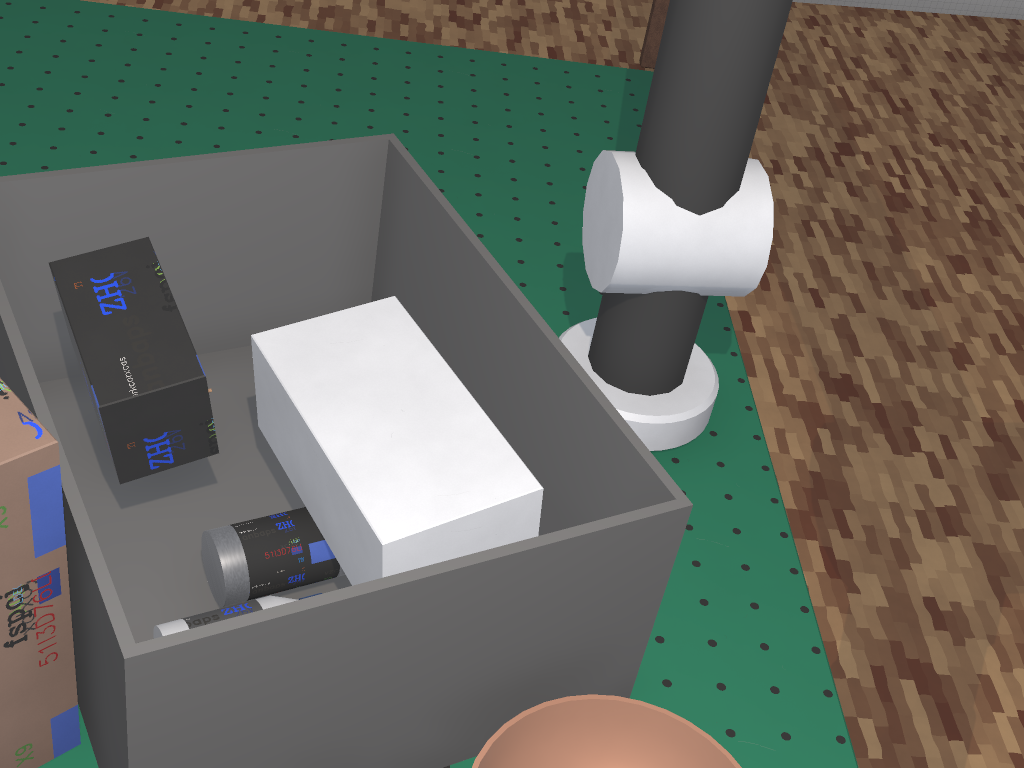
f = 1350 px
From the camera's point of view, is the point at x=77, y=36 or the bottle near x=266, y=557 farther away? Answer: Farther: the point at x=77, y=36
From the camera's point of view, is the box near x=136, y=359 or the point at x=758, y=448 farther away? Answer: Farther: the point at x=758, y=448
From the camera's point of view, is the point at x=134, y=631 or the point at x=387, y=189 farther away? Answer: Farther: the point at x=387, y=189
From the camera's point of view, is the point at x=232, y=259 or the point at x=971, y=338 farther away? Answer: Farther: the point at x=971, y=338
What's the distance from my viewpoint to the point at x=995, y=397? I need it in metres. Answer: It's about 2.509 m away.
